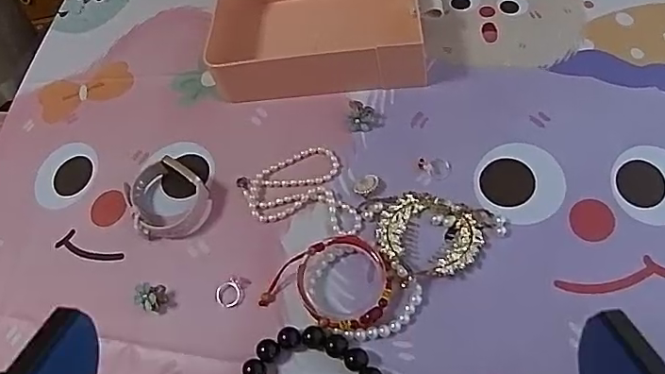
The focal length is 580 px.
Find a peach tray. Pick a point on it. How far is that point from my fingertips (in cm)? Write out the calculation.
Where the fingertips would meet: pixel (343, 305), depth: about 12.9 cm
Peach tray: pixel (324, 25), depth: about 52.1 cm
Forward = object depth - fingertip depth = 52.1 - 12.9 = 39.2 cm
Right of the fingertips: about -1.5 cm
Down from the fingertips: about -14.7 cm
Total distance = sqrt(forward^2 + right^2 + down^2) = sqrt(39.2^2 + (-1.5)^2 + (-14.7)^2) = 41.9 cm
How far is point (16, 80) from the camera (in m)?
1.442
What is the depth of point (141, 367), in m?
0.360
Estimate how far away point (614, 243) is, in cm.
35.8
